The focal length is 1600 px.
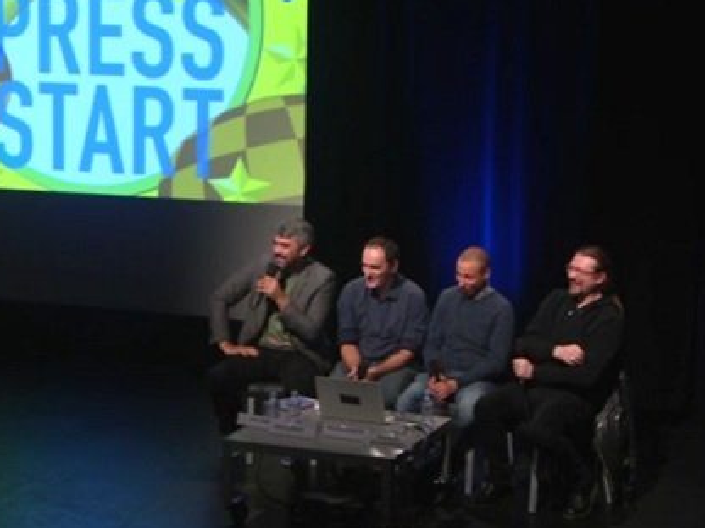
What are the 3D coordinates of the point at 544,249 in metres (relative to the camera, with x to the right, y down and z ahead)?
(0.89, -0.07, 7.45)

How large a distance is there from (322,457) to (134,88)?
3.19m

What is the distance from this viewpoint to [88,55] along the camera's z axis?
8.09 metres

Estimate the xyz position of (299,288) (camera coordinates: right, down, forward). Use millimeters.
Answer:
(-223, 103, 6670)

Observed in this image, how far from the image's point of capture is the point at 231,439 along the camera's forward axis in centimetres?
559

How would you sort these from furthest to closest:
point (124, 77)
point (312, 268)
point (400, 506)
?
point (124, 77) → point (312, 268) → point (400, 506)

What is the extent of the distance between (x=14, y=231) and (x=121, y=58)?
1185 millimetres

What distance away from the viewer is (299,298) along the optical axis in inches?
262

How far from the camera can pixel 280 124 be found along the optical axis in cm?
785

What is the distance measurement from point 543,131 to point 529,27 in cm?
48

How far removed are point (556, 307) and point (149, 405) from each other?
2.23 m

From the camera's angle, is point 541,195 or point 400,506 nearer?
point 400,506

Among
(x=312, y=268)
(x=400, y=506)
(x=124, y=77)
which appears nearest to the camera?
(x=400, y=506)

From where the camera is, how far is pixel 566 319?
6231 mm

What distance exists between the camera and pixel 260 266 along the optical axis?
685 centimetres

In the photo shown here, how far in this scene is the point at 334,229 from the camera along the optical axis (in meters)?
7.76

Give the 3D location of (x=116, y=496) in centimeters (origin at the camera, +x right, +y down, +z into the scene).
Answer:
(-90, 89, 607)

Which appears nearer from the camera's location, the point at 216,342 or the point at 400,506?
the point at 400,506

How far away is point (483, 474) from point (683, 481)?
90cm

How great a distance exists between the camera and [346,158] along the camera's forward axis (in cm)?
772

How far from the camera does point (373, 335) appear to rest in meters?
6.52

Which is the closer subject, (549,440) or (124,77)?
(549,440)

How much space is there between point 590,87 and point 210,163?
1.96 metres
